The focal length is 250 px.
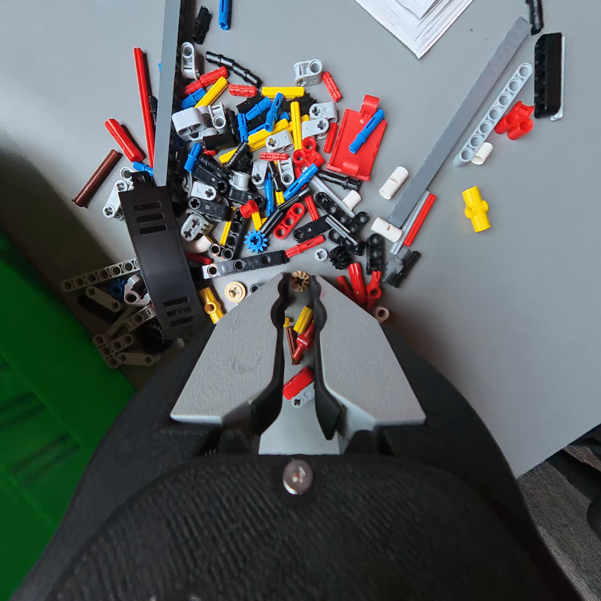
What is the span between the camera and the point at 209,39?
14.2 cm

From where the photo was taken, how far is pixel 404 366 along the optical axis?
0.078m

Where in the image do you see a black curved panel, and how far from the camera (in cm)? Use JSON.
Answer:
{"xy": [159, 250], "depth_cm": 13.5}

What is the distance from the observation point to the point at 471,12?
0.445ft

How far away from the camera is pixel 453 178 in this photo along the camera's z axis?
0.145 meters

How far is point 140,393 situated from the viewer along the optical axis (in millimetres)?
70

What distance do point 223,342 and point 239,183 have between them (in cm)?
9.4

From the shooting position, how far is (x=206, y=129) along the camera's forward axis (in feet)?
0.458

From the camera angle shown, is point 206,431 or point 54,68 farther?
point 54,68

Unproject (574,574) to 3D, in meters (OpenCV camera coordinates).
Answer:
(1.003, 1.003, 0.924)

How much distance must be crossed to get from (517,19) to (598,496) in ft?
1.104

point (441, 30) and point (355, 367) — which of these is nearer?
point (355, 367)

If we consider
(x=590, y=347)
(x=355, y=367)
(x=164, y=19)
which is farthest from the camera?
(x=590, y=347)

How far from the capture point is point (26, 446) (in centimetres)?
9.8

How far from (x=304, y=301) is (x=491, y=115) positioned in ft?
0.475

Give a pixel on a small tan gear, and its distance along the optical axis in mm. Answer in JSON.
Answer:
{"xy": [298, 280], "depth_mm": 152}

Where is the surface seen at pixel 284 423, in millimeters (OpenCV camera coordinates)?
(-11, 81, 167)

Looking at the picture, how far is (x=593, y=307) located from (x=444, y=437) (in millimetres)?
169

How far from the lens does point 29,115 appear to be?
0.493 ft
